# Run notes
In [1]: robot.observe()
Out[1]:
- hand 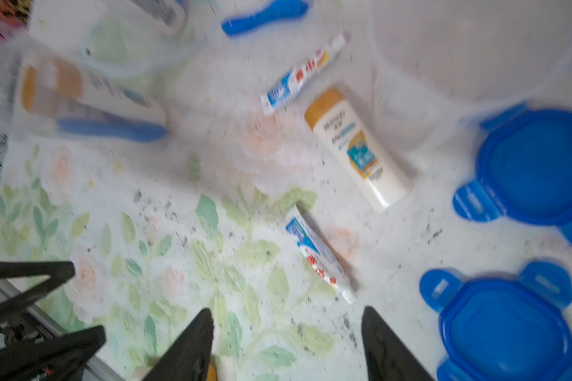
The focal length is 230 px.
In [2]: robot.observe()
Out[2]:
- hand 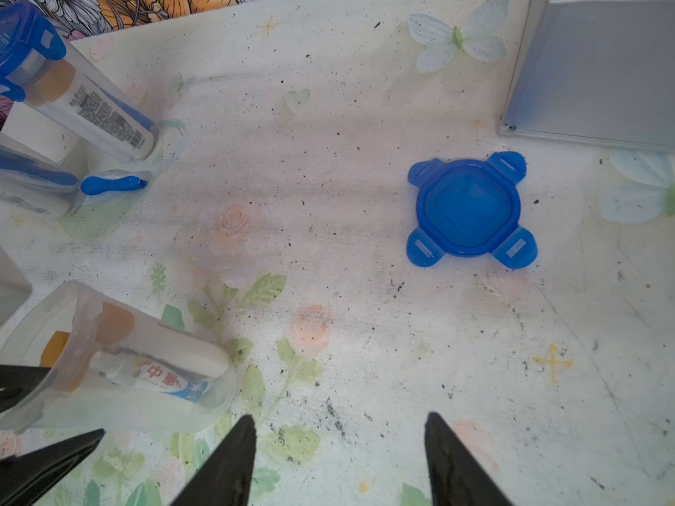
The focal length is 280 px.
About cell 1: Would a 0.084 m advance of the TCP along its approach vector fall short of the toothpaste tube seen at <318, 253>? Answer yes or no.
yes
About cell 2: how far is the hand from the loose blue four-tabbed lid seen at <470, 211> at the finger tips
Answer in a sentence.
The fingertips are 0.218 m from the loose blue four-tabbed lid seen at <470, 211>.
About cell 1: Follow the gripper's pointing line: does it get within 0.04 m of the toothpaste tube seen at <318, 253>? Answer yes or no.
no
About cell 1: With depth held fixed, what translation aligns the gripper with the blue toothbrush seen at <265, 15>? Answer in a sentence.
0.026 m left and 0.131 m up should do it.
